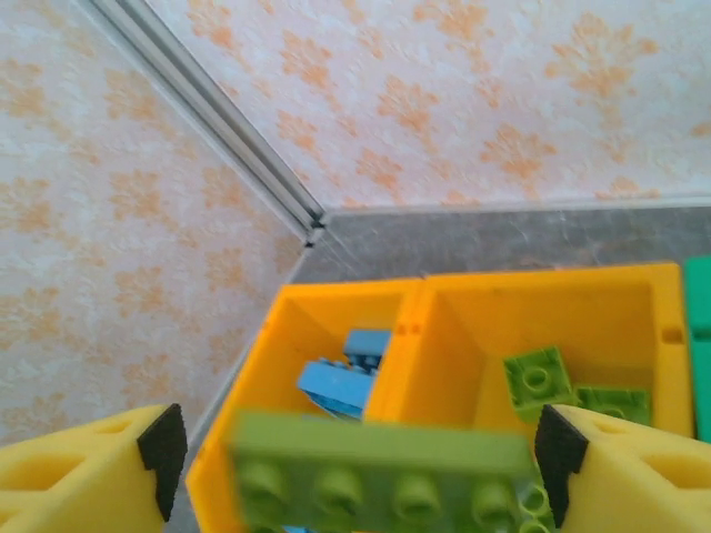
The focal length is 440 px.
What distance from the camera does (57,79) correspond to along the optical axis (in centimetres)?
37.2

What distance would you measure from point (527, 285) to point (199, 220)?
14.62 inches

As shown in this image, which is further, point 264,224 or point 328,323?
point 264,224

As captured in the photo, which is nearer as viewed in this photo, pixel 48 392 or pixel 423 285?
pixel 423 285

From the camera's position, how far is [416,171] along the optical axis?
41.1 cm

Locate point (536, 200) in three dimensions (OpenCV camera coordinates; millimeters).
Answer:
(146, -52, 360)

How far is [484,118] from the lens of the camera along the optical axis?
0.324 metres

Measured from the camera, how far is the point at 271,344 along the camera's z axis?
0.297 meters

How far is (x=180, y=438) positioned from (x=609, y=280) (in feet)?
0.585

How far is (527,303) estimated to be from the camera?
21.7 centimetres

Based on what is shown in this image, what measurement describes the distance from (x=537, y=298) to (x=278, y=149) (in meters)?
0.366

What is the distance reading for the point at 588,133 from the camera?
0.294 meters

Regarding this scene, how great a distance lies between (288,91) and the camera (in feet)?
1.331

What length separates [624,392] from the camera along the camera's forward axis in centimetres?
20.5

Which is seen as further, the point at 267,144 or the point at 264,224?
the point at 264,224

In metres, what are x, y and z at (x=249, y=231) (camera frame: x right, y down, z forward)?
(-0.132, -0.037, 0.518)

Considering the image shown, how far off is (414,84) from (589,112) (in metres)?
0.125

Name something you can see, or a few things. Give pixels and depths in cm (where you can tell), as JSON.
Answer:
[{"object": "blurred green brick", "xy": [379, 472]}, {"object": "yellow bins", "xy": [533, 294], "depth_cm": 21.0}]
